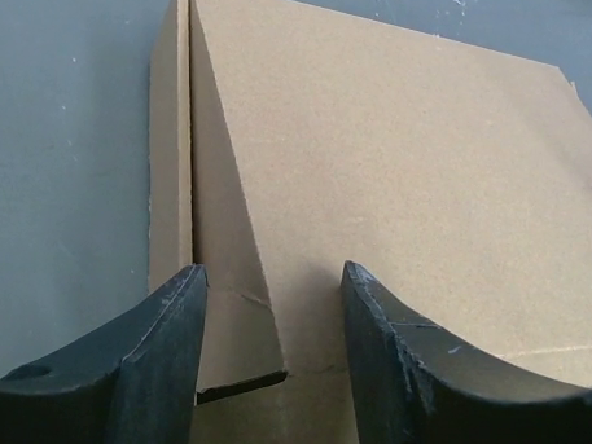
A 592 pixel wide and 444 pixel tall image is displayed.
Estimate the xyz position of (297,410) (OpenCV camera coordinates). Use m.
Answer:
(0.000, 0.049, 0.131)

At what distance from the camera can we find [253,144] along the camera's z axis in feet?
0.570

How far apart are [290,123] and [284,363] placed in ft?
0.297

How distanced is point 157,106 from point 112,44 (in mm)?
58

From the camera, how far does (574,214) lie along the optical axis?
23.7cm

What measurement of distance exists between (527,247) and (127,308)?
6.84 inches

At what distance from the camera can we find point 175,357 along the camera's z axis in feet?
0.348

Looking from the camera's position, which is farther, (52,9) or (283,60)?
(52,9)

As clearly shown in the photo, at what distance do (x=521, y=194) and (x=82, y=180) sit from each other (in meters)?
0.200

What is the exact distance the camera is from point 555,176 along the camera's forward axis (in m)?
0.247

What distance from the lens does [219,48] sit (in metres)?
0.196

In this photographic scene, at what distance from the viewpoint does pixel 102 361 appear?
7.8 cm

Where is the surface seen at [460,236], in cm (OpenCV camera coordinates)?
(6.1, 0.5, 19.3)

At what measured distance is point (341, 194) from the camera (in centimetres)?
17.7

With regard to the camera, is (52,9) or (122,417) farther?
(52,9)

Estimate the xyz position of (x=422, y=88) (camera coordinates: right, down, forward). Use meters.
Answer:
(0.059, -0.062, 0.238)

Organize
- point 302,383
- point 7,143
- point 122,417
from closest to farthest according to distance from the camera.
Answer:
point 122,417 < point 302,383 < point 7,143

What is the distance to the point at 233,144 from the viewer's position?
170mm

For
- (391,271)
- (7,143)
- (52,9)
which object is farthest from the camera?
(52,9)

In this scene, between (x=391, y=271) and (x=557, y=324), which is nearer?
(x=391, y=271)

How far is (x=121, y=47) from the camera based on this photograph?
0.860 ft

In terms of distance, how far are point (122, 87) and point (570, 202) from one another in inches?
8.93

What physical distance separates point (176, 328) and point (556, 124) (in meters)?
0.248
